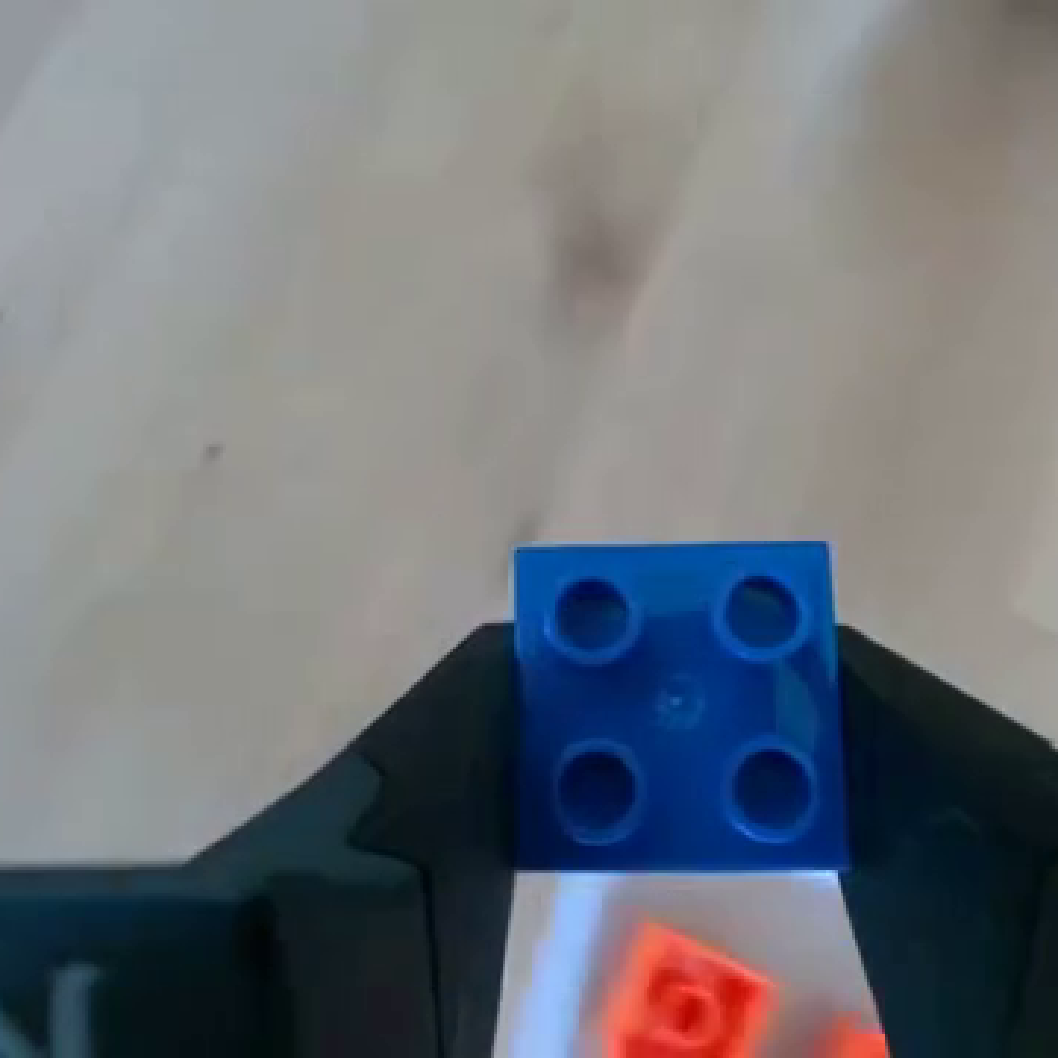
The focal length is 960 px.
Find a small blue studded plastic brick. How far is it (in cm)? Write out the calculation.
Pixel: (677, 633)
Edges: (680, 545), (680, 868)
Apparent size = 868 − 545 = 323 px
Real size ≈ 3.2 cm
Distance from the camera = focal length × real size / apparent size = 960 × 3.2 / 323 = 9.5 cm
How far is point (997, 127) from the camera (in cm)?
32.2
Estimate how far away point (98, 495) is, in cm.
25.3
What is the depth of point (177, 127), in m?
0.277
